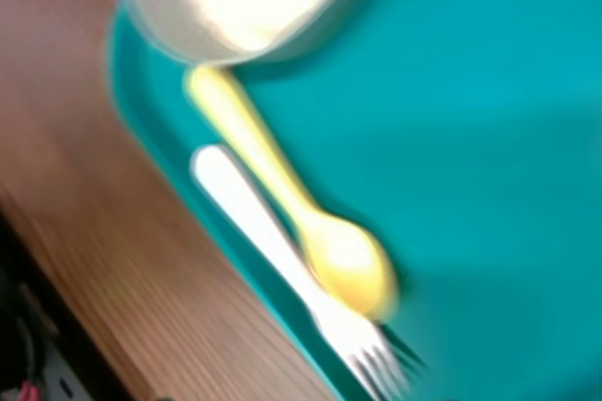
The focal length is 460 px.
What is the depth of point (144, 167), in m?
0.287
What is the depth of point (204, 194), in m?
0.255
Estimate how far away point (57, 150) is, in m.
0.321
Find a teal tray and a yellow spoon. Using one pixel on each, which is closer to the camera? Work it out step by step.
Teal tray: pixel (529, 134), depth ≈ 18.7 cm
Yellow spoon: pixel (345, 256), depth ≈ 22.2 cm
Depths: 18.7 < 22.2
Closer: teal tray
